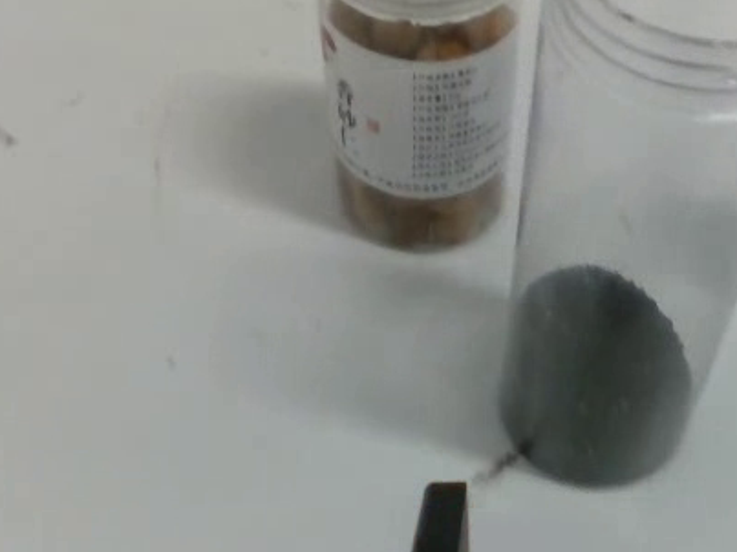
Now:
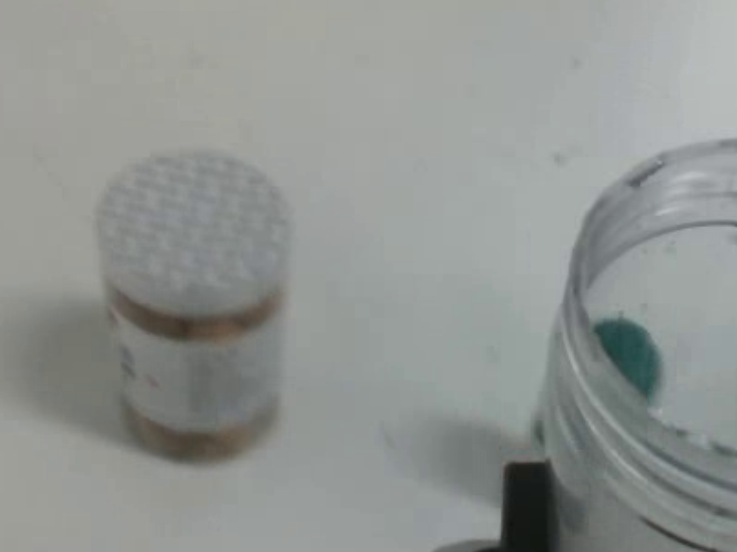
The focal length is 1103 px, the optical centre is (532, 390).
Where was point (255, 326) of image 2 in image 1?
[488, 47]
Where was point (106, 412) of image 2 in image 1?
[321, 198]
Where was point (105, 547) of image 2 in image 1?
[325, 333]
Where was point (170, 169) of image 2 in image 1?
out of view
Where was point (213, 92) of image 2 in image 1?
out of view
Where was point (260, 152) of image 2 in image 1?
out of view
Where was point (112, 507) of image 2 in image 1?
[331, 293]
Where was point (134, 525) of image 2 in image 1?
[355, 312]
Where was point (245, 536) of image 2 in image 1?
[477, 325]
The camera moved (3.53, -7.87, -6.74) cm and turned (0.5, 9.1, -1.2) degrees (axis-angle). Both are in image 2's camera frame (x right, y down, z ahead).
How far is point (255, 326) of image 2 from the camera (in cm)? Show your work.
Match in image 1: (488, 47)
Lens distortion: small
Without the rotation = (488, 47) rotated by (-0.5, -9.1, 1.2) degrees = (318, 49)
Shift in y = 49 − 326 = -277 px
Pixels from centre = 49 − 390 = -341 px
Depth = (focal length × move down − pixels from centre × move ahead) ÷ shift = (1103 × (-7.87) − (-341) × (-6.74)) ÷ (-277) = (-8680.61 − 2298.34) ÷ (-277) = -10978.95 ÷ (-277) = 39.6 cm
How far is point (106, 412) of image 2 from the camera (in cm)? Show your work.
Match in image 1: (321, 198)
Lens distortion: small
Without the rotation = (321, 198) rotated by (-0.5, -9.1, 1.2) degrees = (137, 193)
Shift in y = 193 − 412 = -219 px
Pixels from centre = 193 − 390 = -197 px
Depth = (focal length × move down − pixels from centre × move ahead) ÷ shift = (1103 × (-7.87) − (-197) × (-6.74)) ÷ (-219) = (-8680.61 − 1327.78) ÷ (-219) = -10008.39 ÷ (-219) = 45.7 cm
